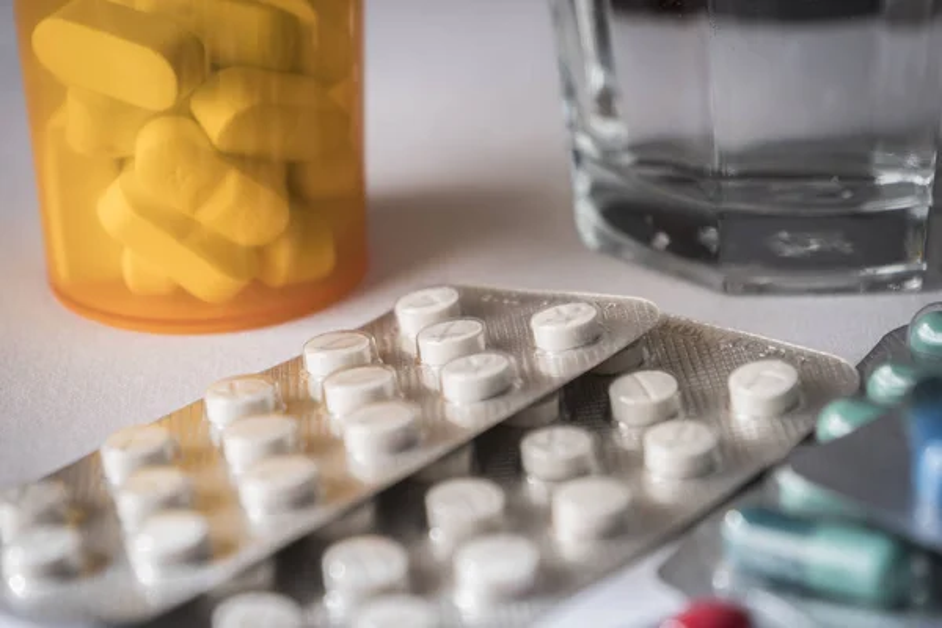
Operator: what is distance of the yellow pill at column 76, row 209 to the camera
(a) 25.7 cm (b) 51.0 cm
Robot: (a)
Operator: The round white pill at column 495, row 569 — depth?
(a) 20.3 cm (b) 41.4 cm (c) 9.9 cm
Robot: (a)
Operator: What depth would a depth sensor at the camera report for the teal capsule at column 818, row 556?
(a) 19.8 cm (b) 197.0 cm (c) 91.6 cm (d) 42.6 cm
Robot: (a)
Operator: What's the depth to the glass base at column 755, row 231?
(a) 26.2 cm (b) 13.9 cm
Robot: (a)
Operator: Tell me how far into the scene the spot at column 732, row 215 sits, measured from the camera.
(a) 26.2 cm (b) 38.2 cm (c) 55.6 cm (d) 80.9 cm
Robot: (a)
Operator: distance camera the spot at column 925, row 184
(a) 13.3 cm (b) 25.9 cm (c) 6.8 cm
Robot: (b)
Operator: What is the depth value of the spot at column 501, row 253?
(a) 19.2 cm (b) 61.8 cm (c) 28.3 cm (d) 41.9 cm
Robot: (c)
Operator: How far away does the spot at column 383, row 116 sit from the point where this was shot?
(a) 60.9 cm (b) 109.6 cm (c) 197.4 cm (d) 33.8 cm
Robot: (d)
